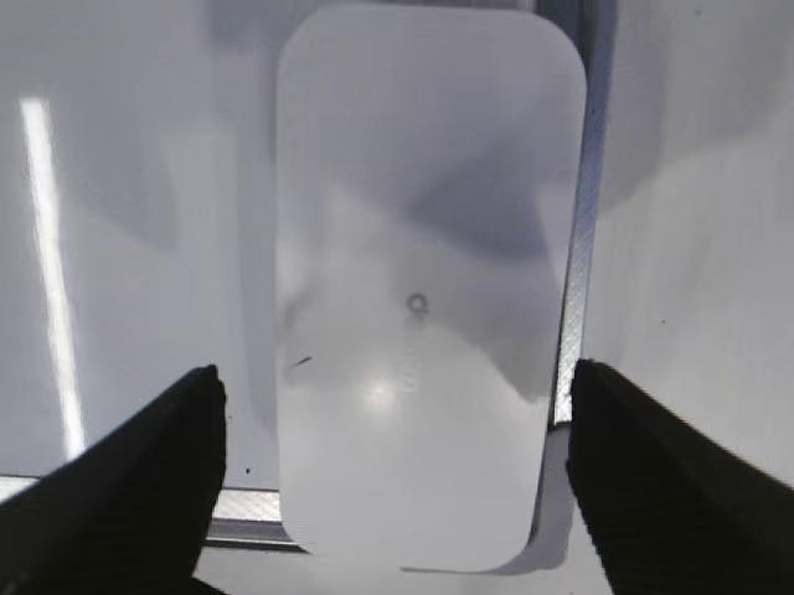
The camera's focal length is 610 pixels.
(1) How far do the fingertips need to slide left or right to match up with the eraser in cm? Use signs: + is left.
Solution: -0.7
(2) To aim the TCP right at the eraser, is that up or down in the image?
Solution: up
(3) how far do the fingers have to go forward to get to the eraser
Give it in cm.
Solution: 1.8
